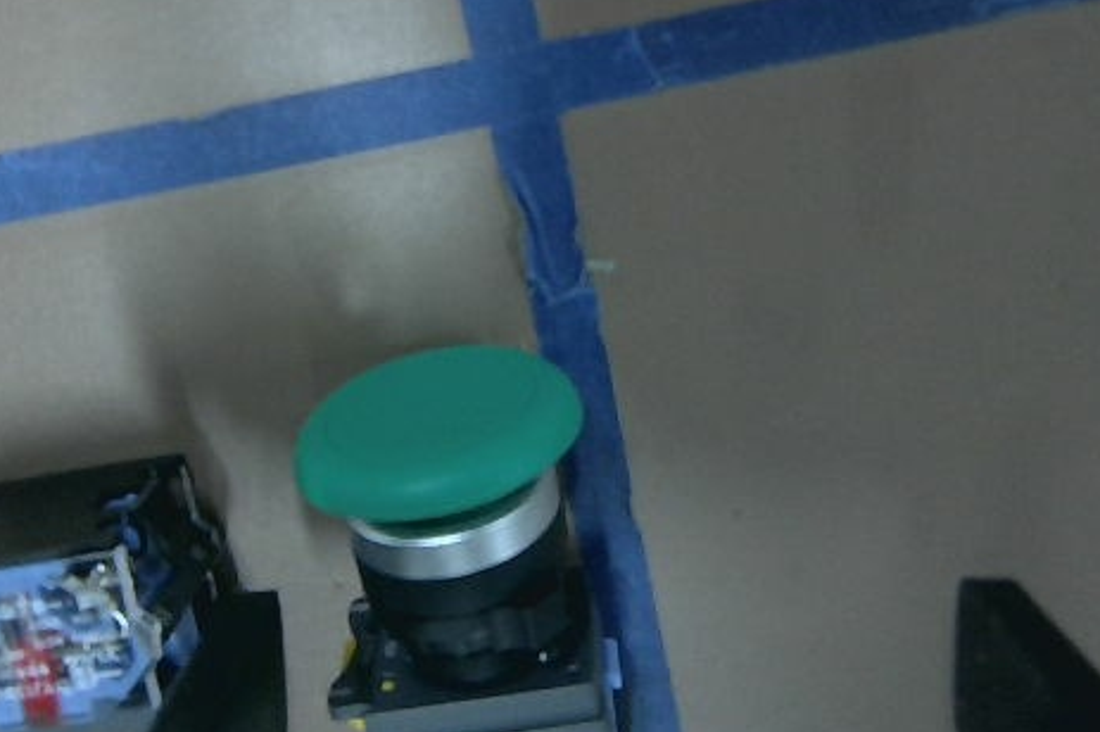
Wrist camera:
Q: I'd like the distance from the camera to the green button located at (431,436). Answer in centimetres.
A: 14.4
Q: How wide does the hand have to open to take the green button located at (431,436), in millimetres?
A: 38
